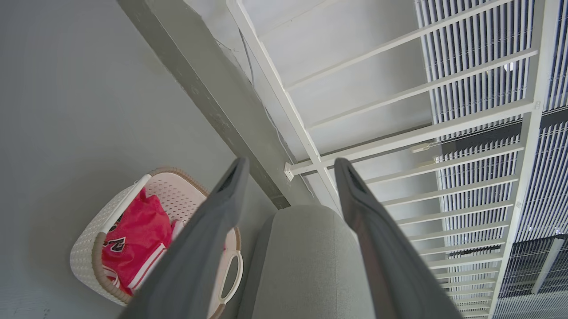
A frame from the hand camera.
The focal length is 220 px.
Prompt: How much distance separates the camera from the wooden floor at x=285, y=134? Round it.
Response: I don't see the wooden floor anywhere in the frame.

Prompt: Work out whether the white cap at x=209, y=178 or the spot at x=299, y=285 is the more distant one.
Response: I can't answer that: there isn't a white cap in the photo.

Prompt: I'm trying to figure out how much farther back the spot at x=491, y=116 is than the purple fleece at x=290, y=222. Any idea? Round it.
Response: I don't see any purple fleece in this image.

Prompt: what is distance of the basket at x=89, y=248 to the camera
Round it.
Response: About 28 cm.

